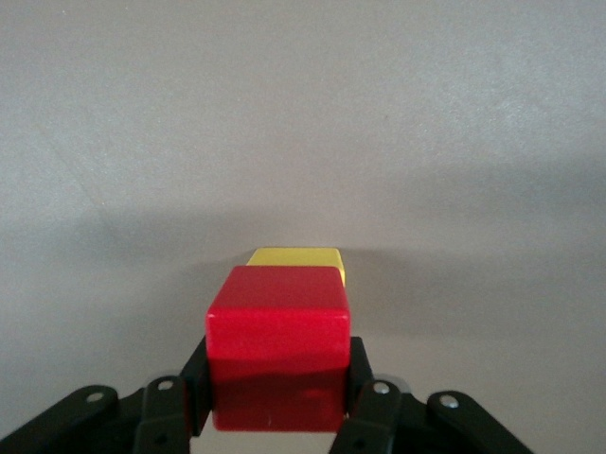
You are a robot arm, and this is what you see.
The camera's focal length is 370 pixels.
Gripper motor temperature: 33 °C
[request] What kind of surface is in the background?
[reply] A plain, smooth grey surface
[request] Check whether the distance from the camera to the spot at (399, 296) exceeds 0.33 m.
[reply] Nope.
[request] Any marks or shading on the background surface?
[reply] It's mostly plain, with soft dark shadow bands and a faint thin line on the left.
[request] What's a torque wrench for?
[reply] It tightens a bolt or nut to a specific torque.
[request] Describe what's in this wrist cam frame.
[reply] A black gripper is around a red block, with a yellow block partly visible just behind it, over a plain grey surface.
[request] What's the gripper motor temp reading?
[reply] The gripper motor is at 33 °C.
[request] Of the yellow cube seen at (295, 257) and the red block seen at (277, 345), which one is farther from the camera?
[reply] The yellow cube.
